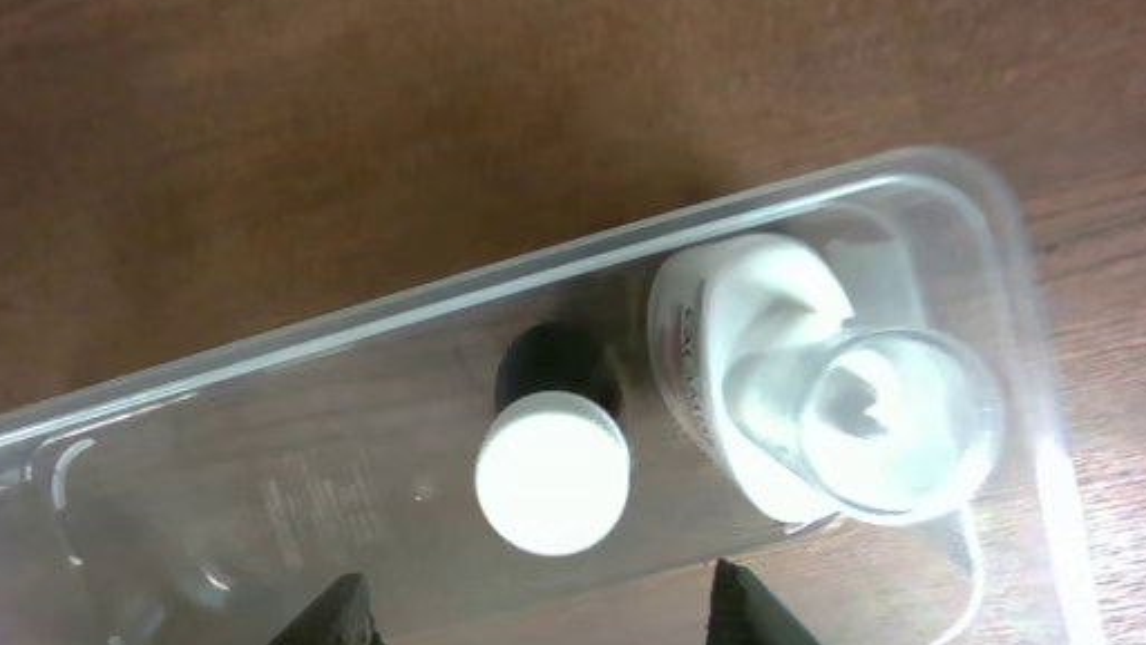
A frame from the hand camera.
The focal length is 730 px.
For my lab report, what is the width of the white cap? Give it in centimeters. Just the number.
=> 3.2
How far is the white cap from where the picture was taken? Give it in centimeters. Just the number.
=> 15.0
